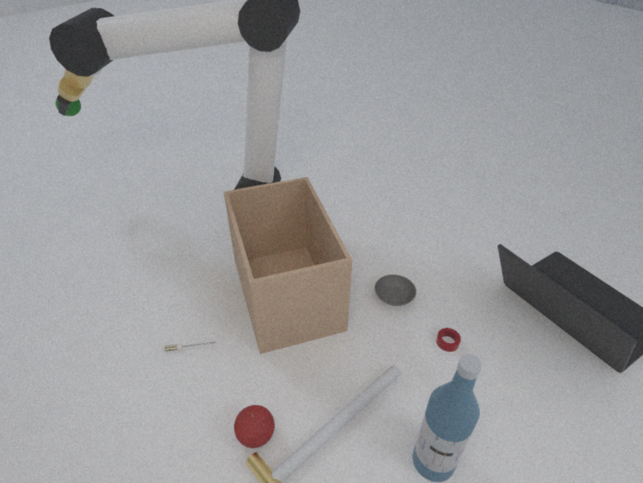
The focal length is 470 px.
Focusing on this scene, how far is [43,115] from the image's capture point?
1806 mm

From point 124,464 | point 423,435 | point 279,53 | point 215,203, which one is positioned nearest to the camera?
point 423,435

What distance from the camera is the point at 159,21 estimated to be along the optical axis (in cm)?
89.8

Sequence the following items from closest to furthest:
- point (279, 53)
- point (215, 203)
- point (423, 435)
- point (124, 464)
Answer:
1. point (423, 435)
2. point (124, 464)
3. point (279, 53)
4. point (215, 203)

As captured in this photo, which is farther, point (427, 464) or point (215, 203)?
point (215, 203)

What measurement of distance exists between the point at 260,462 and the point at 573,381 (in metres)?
0.645

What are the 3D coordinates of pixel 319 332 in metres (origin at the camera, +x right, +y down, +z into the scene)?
(-0.004, 0.196, 1.013)

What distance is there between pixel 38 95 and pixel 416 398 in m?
1.934

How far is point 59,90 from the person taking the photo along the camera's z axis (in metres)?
1.036

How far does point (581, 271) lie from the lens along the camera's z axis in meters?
1.171

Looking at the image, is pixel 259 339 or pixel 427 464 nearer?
pixel 427 464

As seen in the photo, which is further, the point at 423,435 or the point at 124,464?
the point at 124,464

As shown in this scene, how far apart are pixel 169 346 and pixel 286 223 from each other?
399 millimetres

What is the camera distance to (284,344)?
1001 millimetres

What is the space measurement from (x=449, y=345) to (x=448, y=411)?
0.329 m

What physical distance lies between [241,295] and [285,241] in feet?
0.611

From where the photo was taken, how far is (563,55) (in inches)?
91.08

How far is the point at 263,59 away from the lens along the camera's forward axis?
3.140 ft

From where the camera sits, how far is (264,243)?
3.906 feet

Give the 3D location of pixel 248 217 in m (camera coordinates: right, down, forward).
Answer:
(-0.175, -0.057, 1.122)

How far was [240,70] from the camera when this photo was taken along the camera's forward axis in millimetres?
2151

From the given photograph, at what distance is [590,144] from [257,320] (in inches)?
55.53

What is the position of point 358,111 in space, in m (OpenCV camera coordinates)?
(0.148, -0.515, 1.849)
